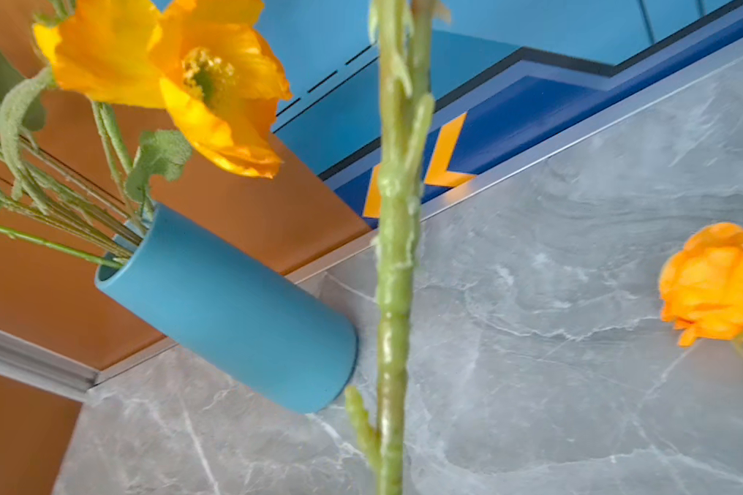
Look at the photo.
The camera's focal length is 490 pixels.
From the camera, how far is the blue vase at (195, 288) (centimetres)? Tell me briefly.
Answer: In this image, the depth of the blue vase at (195, 288) is roughly 35.6cm.
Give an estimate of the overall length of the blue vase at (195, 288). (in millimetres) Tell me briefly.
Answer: The longest side of the blue vase at (195, 288) is approximately 205mm.
